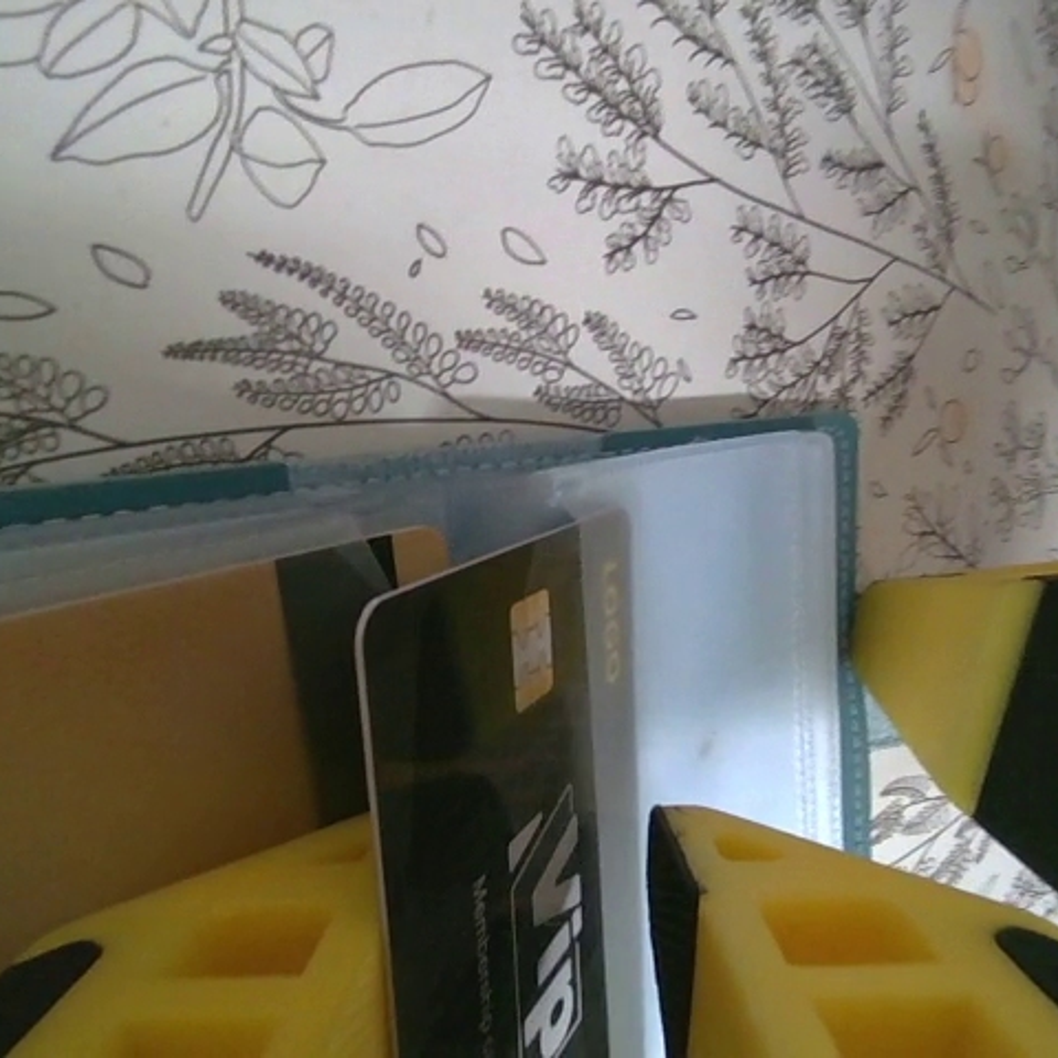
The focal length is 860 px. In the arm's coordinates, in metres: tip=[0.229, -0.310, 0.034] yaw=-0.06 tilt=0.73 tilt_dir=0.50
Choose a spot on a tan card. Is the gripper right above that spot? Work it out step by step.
Tan card: at (62, 772)
Spot straight below the gripper: (546, 844)
Gap right in the picture ~ -0.045 m
Gap up in the picture ~ 0.016 m
Picture right, in the arm's axes = (cos(yaw), sin(yaw)) = (cos(-0.06), sin(-0.06)) = (0.998, -0.060)
Picture up, in the arm's axes = (-sin(yaw), cos(yaw)) = (0.060, 0.998)
Move = gap right * picture right + gap up * picture up = -0.045 * (0.998, -0.060) + 0.016 * (0.060, 0.998) = (-0.044, 0.019) m
Goal = tip + move = (0.229, -0.310) + (-0.044, 0.019) = (0.185, -0.291) m
Distance to move = sqrt((-0.044)**2 + 0.019**2) = 0.048 m
Lined up (within 0.02 m)? 0.048 >= 0.02, so no
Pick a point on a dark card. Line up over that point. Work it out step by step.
Dark card: at (479, 816)
Spot straight below the gripper: (546, 844)
Gap right in the picture ~ -0.014 m
Gap up in the picture ~ 0.010 m
Picture right, in the arm's axes = (cos(yaw), sin(yaw)) = (cos(-0.06), sin(-0.06)) = (0.998, -0.060)
Picture up, in the arm's axes = (-sin(yaw), cos(yaw)) = (0.060, 0.998)
Move = gap right * picture right + gap up * picture up = -0.014 * (0.998, -0.060) + 0.010 * (0.060, 0.998) = (-0.013, 0.011) m
Goal = tip + move = (0.229, -0.310) + (-0.013, 0.011) = (0.216, -0.299) m
Distance to move = sqrt((-0.013)**2 + 0.011**2) = 0.017 m
Lined up before moving (within 0.02 m)? 0.017 < 0.02, so yes
